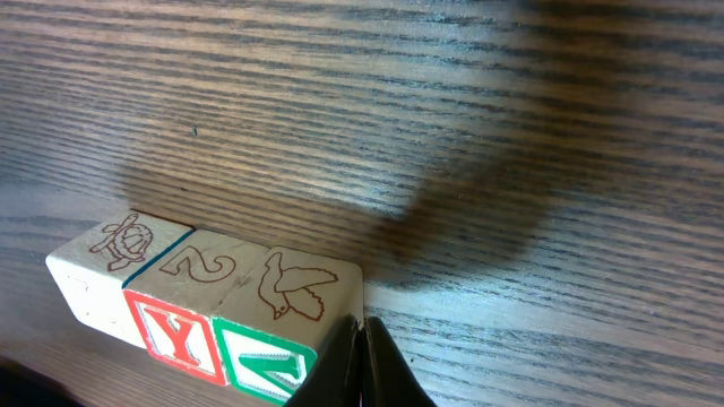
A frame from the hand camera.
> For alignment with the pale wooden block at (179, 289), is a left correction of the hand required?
yes
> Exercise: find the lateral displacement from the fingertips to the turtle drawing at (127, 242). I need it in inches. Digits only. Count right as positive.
-2.9
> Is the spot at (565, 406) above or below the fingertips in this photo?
below
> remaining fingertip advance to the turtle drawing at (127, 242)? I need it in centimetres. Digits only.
2.7
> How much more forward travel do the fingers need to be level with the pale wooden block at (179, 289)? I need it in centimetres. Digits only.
0.7
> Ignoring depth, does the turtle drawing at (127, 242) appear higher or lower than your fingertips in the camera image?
higher
